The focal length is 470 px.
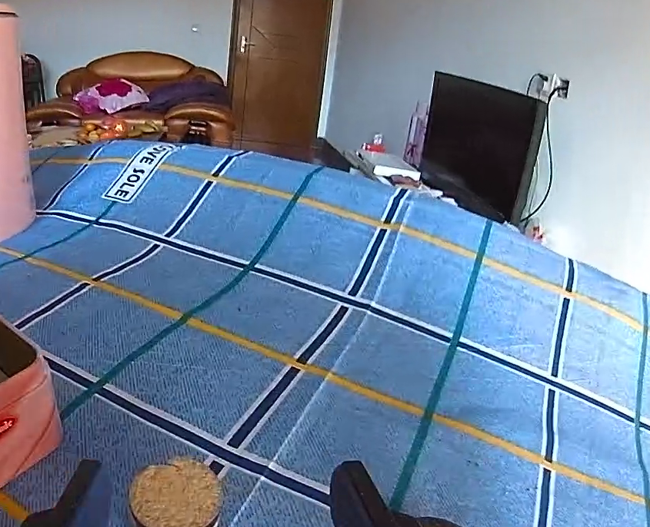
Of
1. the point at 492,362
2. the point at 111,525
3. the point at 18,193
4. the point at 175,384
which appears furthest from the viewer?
the point at 18,193

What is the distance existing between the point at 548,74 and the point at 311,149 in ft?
10.249

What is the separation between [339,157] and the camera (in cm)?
393.0

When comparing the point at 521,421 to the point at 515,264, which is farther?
the point at 515,264

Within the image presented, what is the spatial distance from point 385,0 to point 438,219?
10.682 ft

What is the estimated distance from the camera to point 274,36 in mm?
4024

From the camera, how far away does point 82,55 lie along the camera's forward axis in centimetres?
353.2

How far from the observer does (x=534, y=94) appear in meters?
1.563

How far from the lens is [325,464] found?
0.201m

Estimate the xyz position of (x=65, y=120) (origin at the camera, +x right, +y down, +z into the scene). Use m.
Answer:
(-1.759, -1.097, 2.908)

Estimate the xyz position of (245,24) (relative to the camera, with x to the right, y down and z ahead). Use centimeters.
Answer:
(-59.9, -221.4, 389.9)

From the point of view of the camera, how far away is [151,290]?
12.09 inches

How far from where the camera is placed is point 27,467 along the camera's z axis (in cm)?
15.9

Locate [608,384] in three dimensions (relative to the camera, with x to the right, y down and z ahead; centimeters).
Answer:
(21.5, 7.5, 29.7)

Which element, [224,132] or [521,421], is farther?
[224,132]

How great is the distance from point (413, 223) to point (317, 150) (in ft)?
13.846

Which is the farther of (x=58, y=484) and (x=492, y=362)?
(x=492, y=362)

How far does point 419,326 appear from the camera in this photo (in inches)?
12.60

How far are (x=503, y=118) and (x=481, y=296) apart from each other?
144.0cm

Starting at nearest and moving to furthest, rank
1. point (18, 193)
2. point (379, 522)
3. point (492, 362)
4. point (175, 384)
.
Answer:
point (379, 522) → point (175, 384) → point (492, 362) → point (18, 193)

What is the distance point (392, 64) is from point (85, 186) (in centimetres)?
292.9

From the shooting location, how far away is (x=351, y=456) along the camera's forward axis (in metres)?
0.209

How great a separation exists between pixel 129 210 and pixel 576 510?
0.407m
